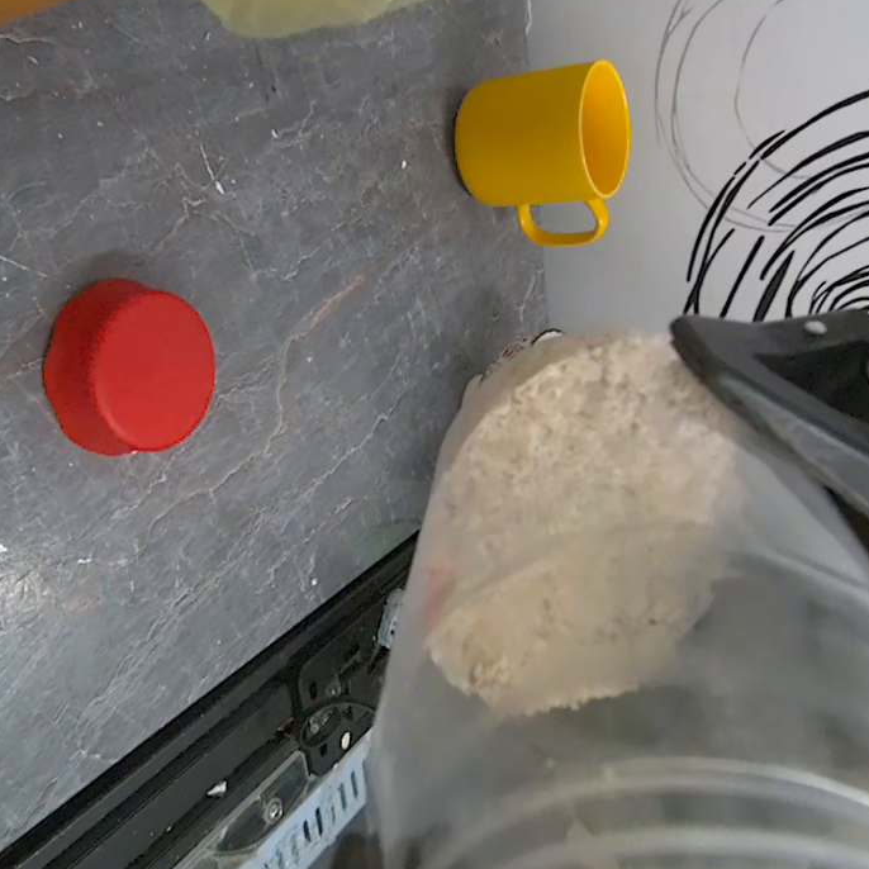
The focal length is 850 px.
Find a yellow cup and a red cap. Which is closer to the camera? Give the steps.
Yellow cup: pixel (541, 132), depth ≈ 53.5 cm
Red cap: pixel (136, 348), depth ≈ 35.2 cm
Compare the depths: 35.2 < 53.5
Answer: red cap
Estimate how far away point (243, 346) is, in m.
0.441
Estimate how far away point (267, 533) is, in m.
0.463
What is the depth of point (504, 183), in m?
0.569
